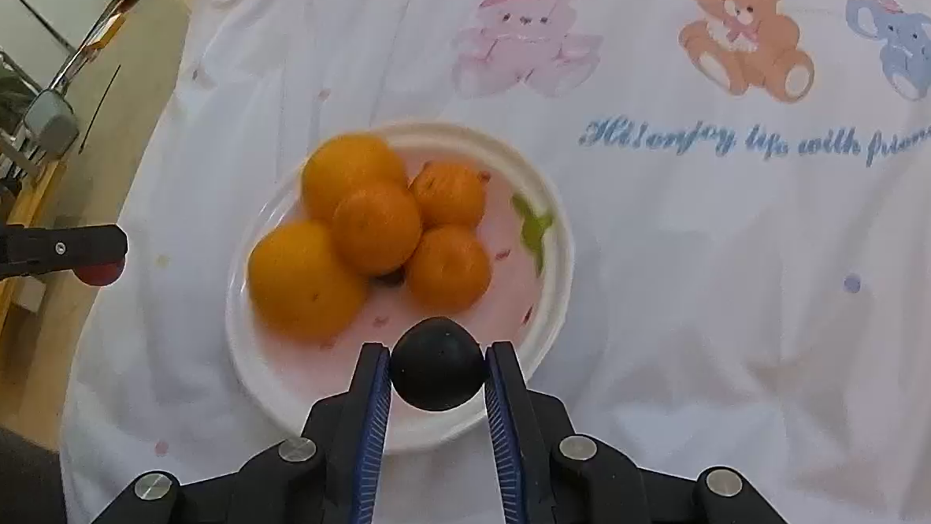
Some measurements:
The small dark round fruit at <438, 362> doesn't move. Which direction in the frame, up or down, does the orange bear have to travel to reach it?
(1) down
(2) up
(1) down
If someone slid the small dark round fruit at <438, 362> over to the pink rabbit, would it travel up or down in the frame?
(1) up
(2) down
(1) up
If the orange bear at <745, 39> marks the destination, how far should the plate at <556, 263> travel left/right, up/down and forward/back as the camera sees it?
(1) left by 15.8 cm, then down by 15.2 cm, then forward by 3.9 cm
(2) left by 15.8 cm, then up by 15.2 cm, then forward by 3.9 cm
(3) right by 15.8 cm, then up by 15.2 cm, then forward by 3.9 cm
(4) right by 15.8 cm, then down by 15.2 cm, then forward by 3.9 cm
(3) right by 15.8 cm, then up by 15.2 cm, then forward by 3.9 cm
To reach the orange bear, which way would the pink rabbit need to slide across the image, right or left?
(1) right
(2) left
(1) right
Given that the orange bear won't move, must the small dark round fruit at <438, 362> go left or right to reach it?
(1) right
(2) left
(1) right
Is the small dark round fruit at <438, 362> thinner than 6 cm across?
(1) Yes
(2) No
(1) Yes
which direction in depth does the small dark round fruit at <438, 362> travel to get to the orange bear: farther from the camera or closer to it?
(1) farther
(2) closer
(1) farther
